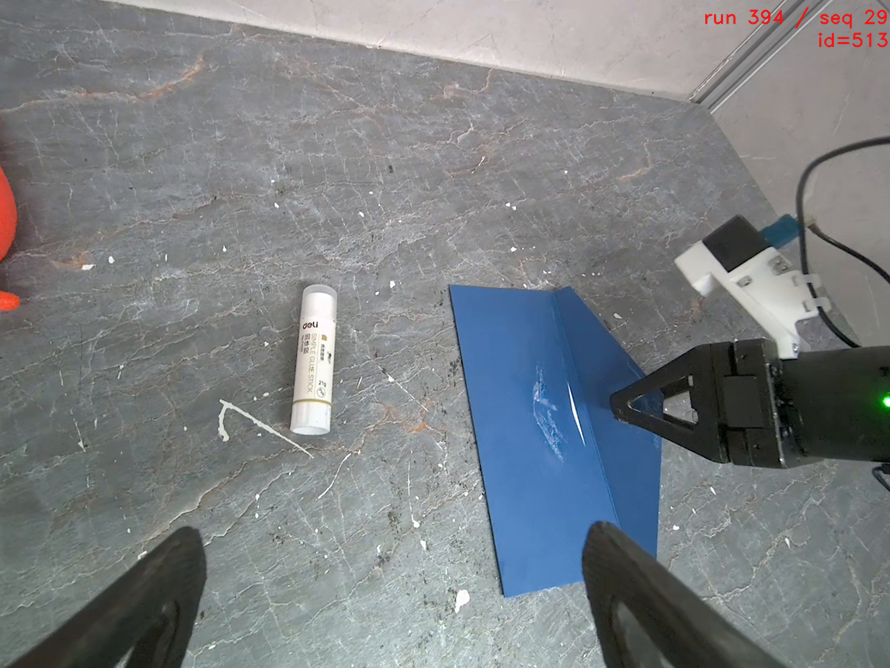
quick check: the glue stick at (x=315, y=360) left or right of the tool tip Left.
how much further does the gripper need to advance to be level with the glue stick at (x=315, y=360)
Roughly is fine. 16 centimeters.
